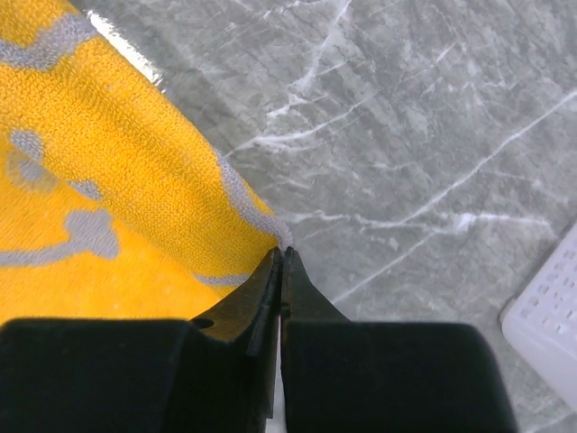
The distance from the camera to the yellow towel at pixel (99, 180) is 12.8 cm.
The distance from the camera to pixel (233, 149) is 18.0 cm.
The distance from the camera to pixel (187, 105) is 16.9 cm.
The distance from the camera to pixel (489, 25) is 21.3 cm.
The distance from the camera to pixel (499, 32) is 21.6 cm.
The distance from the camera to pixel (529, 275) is 26.9 cm.
